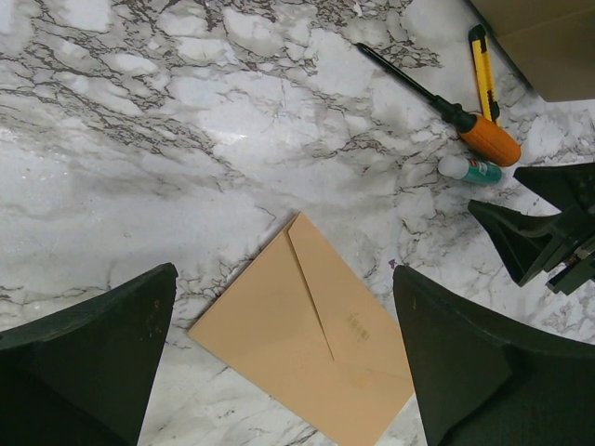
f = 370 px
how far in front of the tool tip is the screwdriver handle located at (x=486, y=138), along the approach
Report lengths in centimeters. The screwdriver handle located at (x=486, y=138) is 17.6cm ahead.
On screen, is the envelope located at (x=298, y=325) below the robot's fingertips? Yes.
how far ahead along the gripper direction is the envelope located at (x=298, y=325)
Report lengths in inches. Roughly 1.5in.
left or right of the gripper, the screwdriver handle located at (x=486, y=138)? I'd say right.
